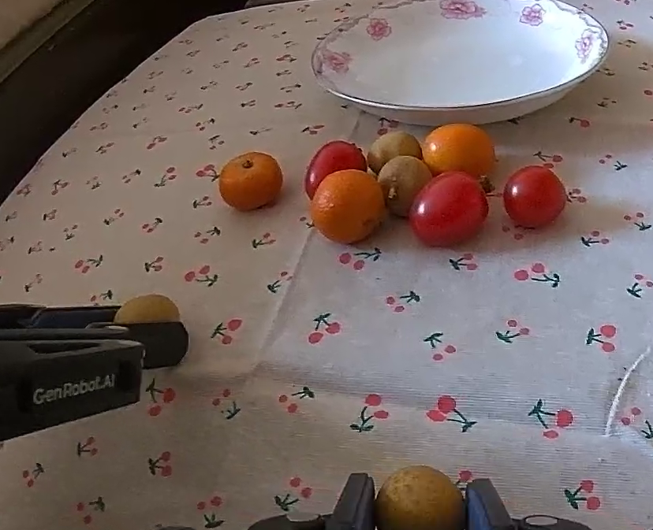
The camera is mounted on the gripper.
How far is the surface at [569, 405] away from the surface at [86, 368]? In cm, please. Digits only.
16.3

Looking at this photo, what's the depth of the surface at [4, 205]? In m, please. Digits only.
0.400

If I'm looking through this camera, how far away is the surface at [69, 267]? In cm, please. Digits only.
32.6

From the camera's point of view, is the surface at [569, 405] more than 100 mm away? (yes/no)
Yes.

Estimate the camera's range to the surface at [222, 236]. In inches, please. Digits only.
12.2

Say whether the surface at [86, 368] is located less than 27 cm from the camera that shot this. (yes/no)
Yes.

